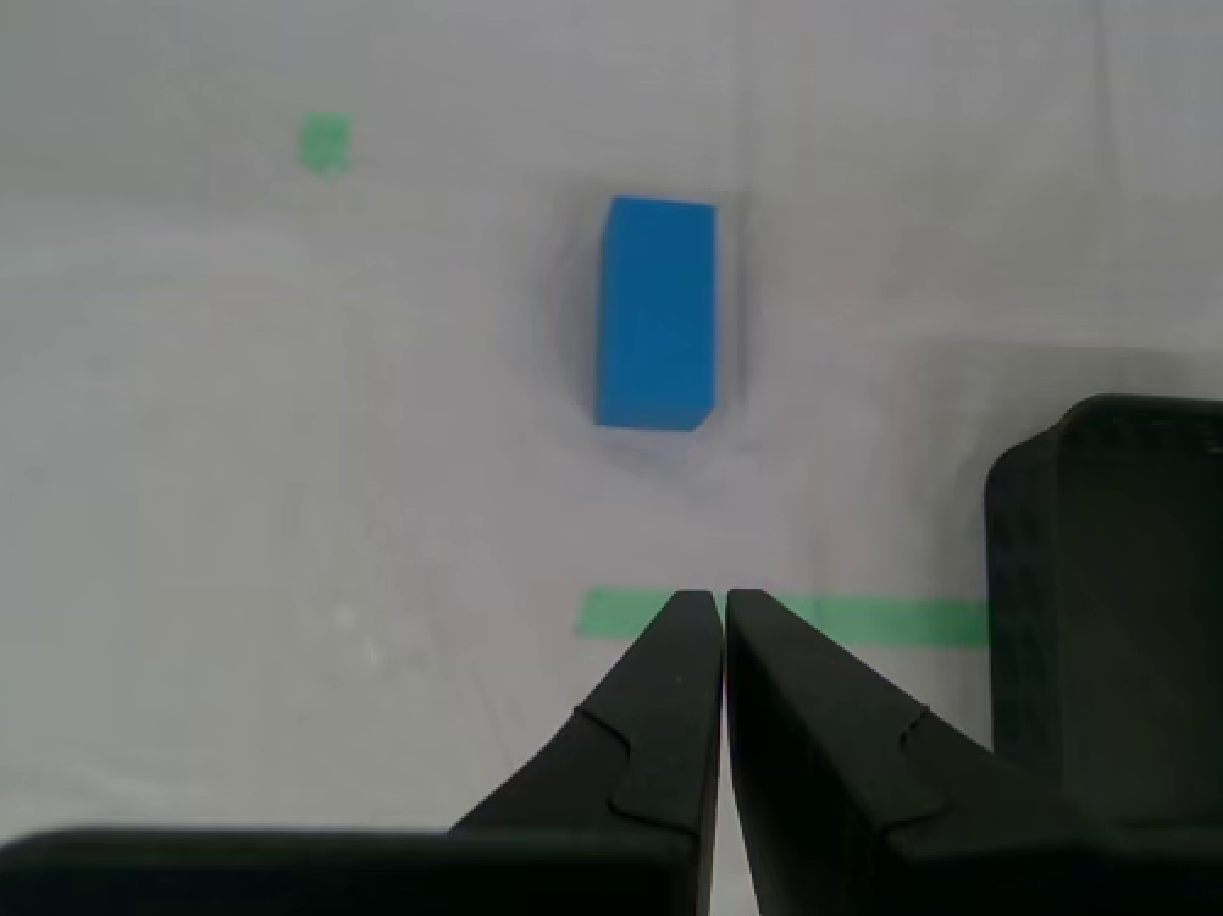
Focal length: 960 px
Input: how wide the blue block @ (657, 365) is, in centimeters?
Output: 4.3
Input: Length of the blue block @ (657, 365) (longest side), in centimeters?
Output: 8.4
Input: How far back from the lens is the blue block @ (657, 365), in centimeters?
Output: 34.4
